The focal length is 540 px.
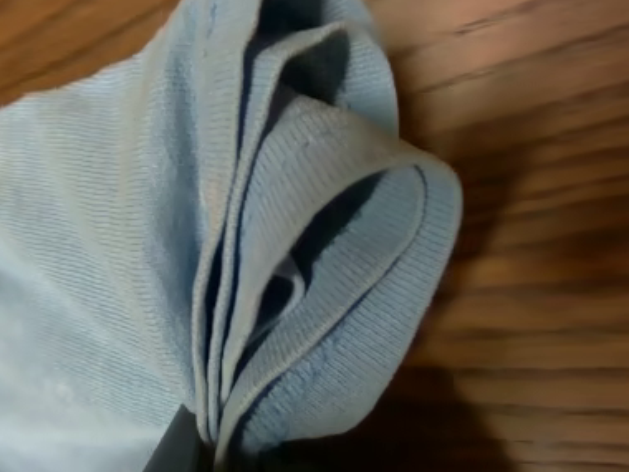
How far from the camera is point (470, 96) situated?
11.4 centimetres

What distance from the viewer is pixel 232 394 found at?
0.269ft

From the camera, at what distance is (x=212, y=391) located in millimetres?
82

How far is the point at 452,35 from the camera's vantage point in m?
0.113

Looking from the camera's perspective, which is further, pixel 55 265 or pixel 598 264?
pixel 55 265

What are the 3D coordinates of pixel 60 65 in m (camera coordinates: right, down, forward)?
(-0.069, -0.047, 0.138)

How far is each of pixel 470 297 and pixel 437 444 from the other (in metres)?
0.037

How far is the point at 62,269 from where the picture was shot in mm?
134

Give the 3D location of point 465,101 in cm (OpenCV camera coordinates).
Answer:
(3.0, -2.7, 11.4)

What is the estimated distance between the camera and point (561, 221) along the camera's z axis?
0.375ft

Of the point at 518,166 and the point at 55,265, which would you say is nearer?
the point at 518,166

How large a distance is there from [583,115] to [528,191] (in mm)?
17

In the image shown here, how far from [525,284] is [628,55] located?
0.047 meters

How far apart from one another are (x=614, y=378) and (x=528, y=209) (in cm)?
3.8

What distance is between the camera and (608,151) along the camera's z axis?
0.110 metres

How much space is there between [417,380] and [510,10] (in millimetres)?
80

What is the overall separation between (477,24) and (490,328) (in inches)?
2.48

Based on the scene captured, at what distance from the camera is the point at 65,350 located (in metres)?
0.140

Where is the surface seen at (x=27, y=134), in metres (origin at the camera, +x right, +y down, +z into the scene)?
(-0.079, -0.028, 0.138)

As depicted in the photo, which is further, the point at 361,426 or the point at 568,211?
the point at 361,426

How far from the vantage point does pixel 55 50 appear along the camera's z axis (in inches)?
5.41
